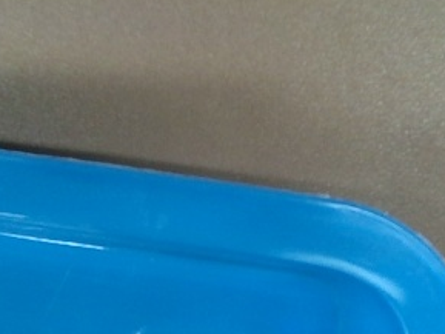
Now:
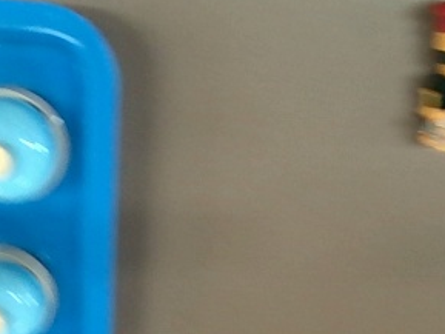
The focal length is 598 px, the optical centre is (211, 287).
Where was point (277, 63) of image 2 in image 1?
out of view
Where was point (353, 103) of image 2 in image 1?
out of view
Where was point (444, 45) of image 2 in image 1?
out of view
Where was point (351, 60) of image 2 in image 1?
out of view
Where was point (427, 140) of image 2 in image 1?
out of view
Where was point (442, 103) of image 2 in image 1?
out of view
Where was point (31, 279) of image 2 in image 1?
out of view
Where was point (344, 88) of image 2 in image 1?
out of view
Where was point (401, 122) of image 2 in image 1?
out of view
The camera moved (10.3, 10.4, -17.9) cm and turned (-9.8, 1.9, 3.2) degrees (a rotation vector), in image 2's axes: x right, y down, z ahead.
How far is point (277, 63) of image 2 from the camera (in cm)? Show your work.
Same point in image 1: out of view, so can't triangulate
Depth by eye ~ 33.6 cm
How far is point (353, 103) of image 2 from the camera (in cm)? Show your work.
Same point in image 1: out of view, so can't triangulate
Depth by eye ~ 34.6 cm
